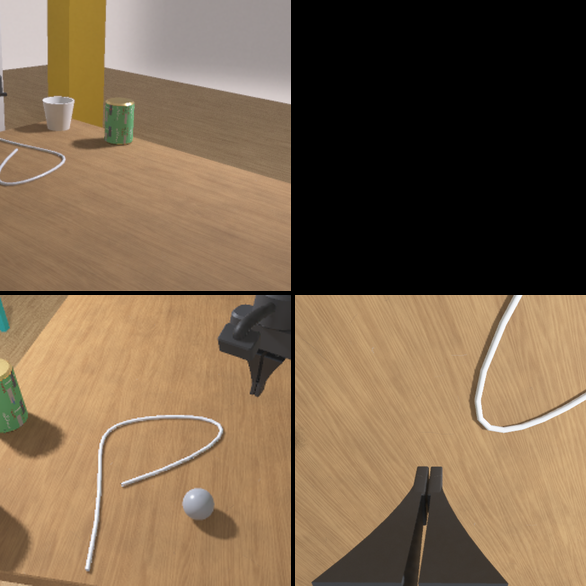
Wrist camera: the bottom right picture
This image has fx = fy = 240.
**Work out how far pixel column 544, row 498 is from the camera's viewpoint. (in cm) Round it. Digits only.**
28

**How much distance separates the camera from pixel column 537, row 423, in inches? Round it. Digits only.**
9

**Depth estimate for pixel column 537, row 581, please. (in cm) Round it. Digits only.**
36

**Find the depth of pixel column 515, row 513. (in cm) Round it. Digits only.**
29

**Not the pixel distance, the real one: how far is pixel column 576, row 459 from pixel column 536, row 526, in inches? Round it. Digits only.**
4

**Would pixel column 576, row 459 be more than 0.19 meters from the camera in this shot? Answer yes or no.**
Yes.

